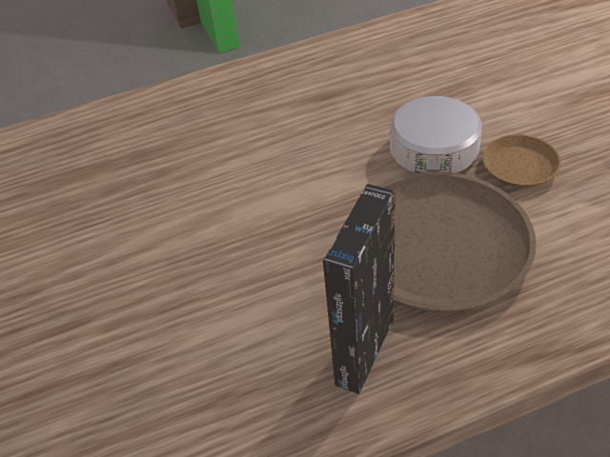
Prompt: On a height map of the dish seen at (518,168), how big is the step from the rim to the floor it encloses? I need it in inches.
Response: 0.3

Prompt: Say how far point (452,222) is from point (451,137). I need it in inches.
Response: 3.2

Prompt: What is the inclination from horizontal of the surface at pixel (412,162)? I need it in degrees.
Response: 90

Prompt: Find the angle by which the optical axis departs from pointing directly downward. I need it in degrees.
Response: 43

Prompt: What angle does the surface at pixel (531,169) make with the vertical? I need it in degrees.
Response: 90

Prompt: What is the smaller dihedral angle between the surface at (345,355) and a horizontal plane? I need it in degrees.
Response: 90

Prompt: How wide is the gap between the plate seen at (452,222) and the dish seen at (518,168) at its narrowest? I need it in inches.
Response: 0.6

